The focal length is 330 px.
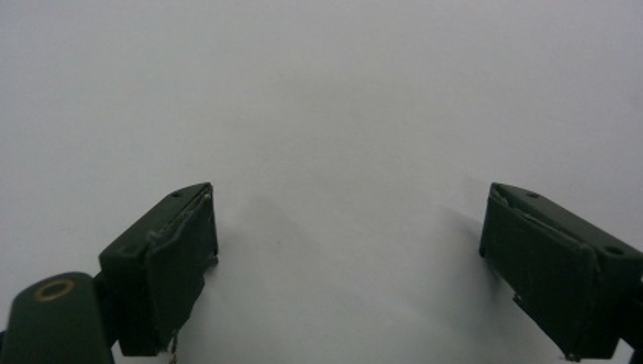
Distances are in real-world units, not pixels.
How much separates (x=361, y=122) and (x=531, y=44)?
0.302 feet

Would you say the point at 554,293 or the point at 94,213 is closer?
the point at 554,293

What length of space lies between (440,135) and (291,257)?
0.071 metres

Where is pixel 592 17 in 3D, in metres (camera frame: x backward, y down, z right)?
(-0.159, -0.080, 0.132)

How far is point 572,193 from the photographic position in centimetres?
11.3

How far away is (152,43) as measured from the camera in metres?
0.150

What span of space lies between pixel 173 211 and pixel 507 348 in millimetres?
95

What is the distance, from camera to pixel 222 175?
0.117 m

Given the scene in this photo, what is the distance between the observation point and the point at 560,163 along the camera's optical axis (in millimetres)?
119

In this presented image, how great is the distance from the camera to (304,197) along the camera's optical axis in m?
0.112

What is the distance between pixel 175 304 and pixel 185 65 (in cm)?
11.1

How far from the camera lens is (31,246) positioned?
105 mm

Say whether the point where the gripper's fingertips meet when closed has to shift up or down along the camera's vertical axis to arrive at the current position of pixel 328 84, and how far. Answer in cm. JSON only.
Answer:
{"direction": "up", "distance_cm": 4.7}

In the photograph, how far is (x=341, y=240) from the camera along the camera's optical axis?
105 mm

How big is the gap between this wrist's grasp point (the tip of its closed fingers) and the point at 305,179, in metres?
0.016

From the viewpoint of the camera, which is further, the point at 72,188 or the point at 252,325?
the point at 72,188

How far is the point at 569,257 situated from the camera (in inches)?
2.41

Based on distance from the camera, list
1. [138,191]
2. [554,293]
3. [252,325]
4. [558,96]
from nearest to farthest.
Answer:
1. [554,293]
2. [252,325]
3. [138,191]
4. [558,96]

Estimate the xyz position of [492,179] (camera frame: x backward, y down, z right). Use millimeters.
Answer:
(-116, -1, 60)

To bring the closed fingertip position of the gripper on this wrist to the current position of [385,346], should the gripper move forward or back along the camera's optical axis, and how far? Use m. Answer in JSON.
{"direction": "back", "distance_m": 0.021}

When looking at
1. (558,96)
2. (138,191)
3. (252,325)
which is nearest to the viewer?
(252,325)

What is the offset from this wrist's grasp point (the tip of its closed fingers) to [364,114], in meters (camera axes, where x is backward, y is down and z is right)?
(-0.017, -0.033, 0.008)

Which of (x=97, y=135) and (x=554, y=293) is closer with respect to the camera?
(x=554, y=293)

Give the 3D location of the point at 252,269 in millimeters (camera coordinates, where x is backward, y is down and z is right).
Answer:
(-101, 27, -21)

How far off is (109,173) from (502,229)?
0.127m

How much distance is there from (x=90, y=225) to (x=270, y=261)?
62 mm

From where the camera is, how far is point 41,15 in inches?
6.34
